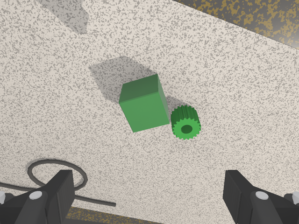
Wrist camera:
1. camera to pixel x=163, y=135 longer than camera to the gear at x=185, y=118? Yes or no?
yes
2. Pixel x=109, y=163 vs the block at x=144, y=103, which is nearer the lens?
block at x=144, y=103
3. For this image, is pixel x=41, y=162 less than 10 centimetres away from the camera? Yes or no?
no
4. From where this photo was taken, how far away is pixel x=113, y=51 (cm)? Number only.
17.7
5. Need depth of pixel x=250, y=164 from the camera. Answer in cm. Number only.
25.4
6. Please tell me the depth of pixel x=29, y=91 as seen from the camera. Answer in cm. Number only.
19.9
